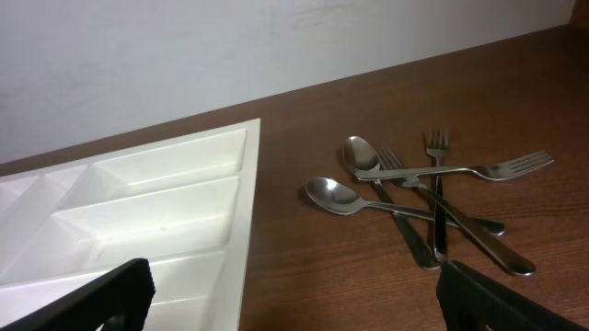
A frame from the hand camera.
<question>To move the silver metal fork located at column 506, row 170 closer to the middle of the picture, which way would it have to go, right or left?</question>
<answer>left</answer>
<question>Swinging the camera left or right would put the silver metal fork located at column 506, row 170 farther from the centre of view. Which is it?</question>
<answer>left</answer>
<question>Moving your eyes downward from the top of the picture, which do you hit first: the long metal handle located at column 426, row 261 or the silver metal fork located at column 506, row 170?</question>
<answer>the silver metal fork</answer>
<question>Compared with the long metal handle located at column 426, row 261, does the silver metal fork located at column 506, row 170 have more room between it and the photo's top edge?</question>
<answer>no</answer>
